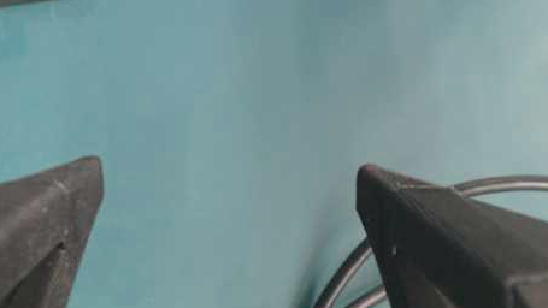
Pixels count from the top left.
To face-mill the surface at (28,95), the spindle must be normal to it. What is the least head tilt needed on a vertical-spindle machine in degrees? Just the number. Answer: 0
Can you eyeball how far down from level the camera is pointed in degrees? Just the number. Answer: 66
